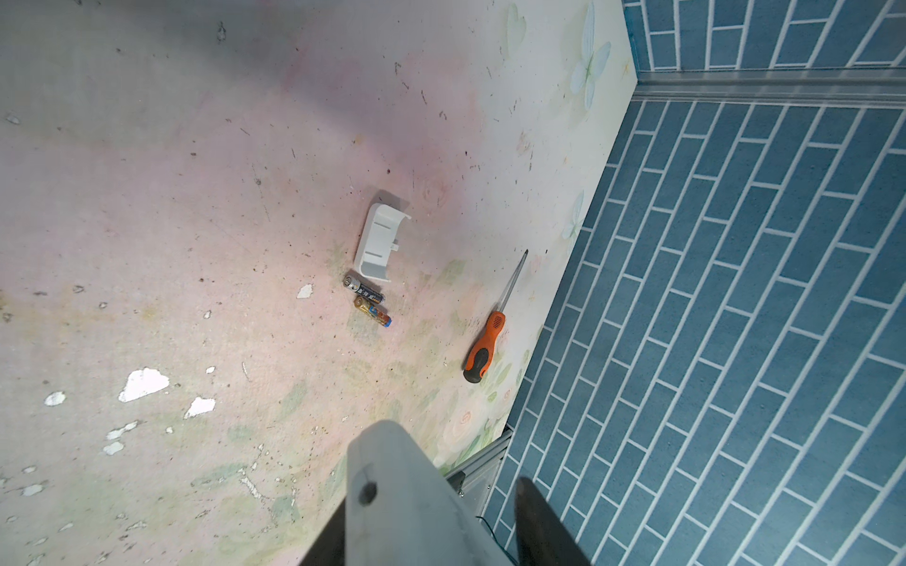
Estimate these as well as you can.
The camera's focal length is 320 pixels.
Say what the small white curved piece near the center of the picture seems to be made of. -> It seems to be made of plastic.
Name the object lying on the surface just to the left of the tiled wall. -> It is a screwdriver with an orange and black handle.
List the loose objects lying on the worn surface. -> White plastic piece, two batteries, screwdriver
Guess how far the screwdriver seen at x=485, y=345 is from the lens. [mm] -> approximately 447mm
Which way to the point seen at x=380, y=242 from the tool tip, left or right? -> left
